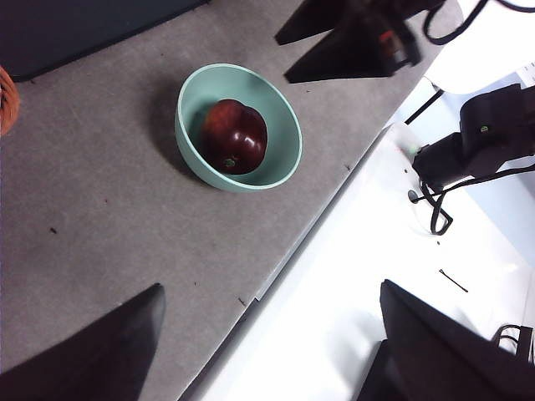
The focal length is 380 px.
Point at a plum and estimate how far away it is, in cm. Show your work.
Location: (236, 136)
Endpoints: (234, 100), (234, 174)
Span in the image = 174 - 100 = 74 px
Real span ~ 6.4 cm
Distance = focal length * real span / span in the image = 380 * 6.4 / 74 = 32.9 cm
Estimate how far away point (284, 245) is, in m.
0.38
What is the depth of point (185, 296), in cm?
31.2
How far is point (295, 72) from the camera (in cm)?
32.5
